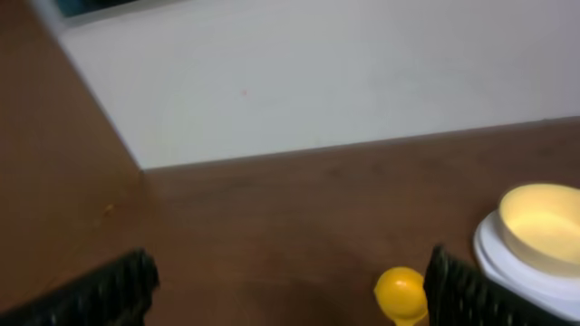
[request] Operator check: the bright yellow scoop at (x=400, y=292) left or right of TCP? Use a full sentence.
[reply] To reach the bright yellow scoop at (x=400, y=292), the hand has to go right.
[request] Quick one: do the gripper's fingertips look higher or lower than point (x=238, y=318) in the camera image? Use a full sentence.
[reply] The gripper's fingertips are higher in the camera image.
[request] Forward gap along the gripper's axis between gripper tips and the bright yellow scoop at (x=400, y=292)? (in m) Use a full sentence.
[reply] Looking down the gripper's axis, the fingertips are behind the bright yellow scoop at (x=400, y=292) by 0.186 m.
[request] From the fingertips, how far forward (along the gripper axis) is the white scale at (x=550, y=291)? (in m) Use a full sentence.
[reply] To be level with the white scale at (x=550, y=291), the gripper must still advance 0.158 m.
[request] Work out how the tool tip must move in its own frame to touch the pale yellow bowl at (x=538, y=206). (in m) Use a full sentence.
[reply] Measured from the fingertips in the gripper's frame, the pale yellow bowl at (x=538, y=206) lies 0.322 m right, 0.147 m down and 0.247 m forward.
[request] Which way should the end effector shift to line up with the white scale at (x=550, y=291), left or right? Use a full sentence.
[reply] Relative to my fingers, the white scale at (x=550, y=291) is on my right.
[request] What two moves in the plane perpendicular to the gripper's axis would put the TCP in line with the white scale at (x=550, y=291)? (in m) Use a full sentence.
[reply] To line the gripper up with the white scale at (x=550, y=291) in its own frame, it should move 0.286 m right and 0.198 m down.
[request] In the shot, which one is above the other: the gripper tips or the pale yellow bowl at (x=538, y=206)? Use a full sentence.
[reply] In the shot, the pale yellow bowl at (x=538, y=206) is above the gripper tips.
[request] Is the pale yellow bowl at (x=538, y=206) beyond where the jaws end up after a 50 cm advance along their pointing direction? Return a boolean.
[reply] false
